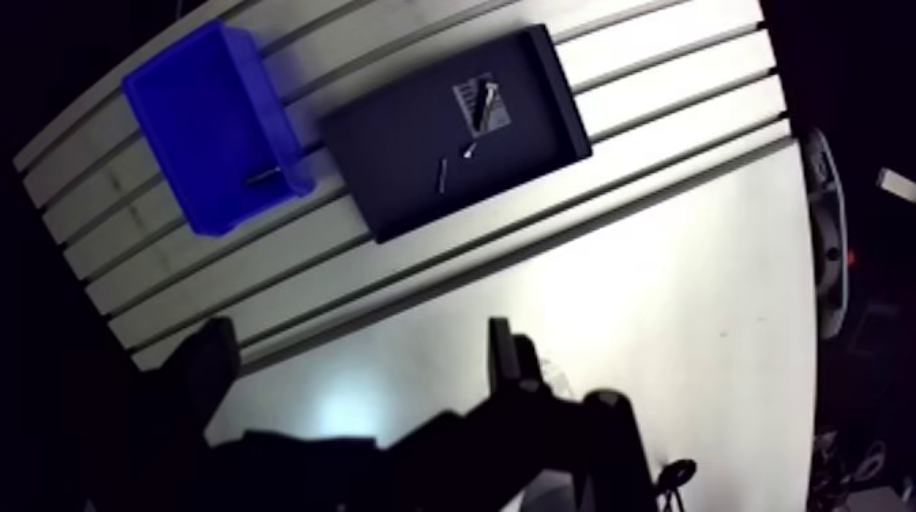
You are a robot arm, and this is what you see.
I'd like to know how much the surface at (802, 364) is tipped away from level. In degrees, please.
0
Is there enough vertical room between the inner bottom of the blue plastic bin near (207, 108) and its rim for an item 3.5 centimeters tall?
yes
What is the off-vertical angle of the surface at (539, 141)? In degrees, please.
88
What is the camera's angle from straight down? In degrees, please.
20
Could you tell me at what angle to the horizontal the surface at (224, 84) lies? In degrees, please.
3
